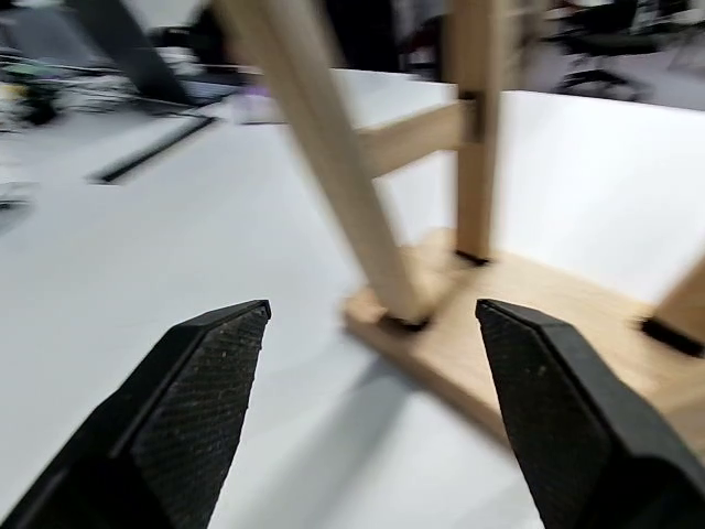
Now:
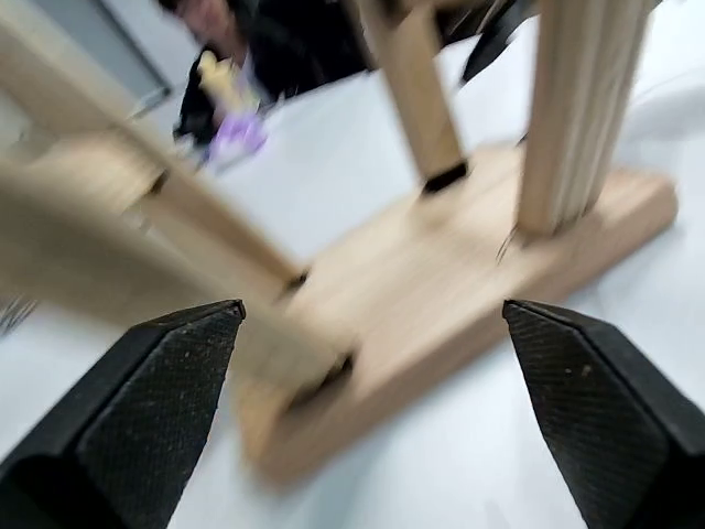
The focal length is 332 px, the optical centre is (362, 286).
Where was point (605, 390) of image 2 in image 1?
on the gripper
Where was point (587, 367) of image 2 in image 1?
on the gripper
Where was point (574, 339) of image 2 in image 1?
on the gripper
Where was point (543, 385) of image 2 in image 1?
on the gripper
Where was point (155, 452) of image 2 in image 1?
on the gripper
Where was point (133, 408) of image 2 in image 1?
on the gripper
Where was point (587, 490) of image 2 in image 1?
on the gripper
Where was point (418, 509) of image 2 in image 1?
out of view
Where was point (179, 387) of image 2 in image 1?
on the gripper
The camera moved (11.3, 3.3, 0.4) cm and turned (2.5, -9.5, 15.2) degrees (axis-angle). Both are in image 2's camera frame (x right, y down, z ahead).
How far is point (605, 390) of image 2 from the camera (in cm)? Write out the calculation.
In image 1: it moves with the camera, so can't triangulate
Depth: about 6.0 cm
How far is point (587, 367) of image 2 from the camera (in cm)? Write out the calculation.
In image 1: it moves with the camera, so can't triangulate
Depth: about 6.4 cm
